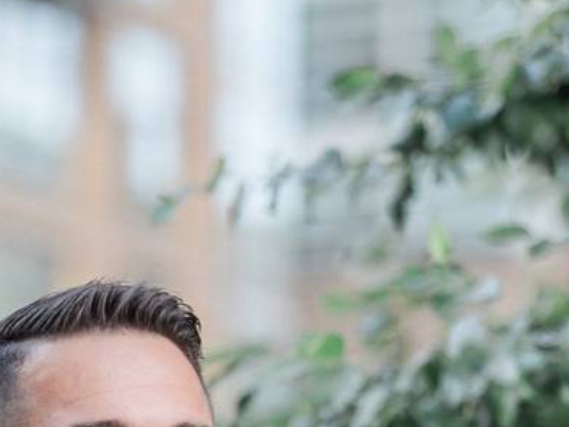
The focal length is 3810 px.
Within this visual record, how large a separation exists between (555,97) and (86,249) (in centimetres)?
4940

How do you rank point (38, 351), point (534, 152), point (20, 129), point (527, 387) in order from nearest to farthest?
point (38, 351) → point (527, 387) → point (534, 152) → point (20, 129)

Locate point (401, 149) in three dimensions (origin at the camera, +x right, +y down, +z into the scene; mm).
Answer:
(243, -132, 7908)

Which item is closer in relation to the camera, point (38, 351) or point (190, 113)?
point (38, 351)

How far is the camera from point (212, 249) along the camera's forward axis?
6015 cm

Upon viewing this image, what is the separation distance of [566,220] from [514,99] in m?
1.54

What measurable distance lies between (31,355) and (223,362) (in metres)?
3.41

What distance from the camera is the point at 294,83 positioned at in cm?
6204

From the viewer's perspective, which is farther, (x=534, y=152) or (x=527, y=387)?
(x=534, y=152)

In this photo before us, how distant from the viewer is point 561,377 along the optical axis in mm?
7649

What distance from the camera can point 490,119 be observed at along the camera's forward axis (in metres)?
7.85

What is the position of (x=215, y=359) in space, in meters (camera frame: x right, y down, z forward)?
(-0.14, 0.30, 7.88)

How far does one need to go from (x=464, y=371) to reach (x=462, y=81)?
37.7 inches

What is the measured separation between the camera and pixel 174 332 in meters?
4.95

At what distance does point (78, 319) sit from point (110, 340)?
0.06 meters

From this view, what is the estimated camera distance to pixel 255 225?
6012 centimetres

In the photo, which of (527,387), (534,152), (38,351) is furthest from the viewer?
(534,152)

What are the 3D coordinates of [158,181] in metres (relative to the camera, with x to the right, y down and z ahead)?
(-1.99, -0.50, 60.15)

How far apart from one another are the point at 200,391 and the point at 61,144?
5272 cm

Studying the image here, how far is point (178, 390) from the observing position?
15.9 feet

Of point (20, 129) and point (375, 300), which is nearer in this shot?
point (375, 300)

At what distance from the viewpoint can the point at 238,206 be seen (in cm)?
783

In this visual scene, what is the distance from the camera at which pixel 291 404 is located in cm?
807
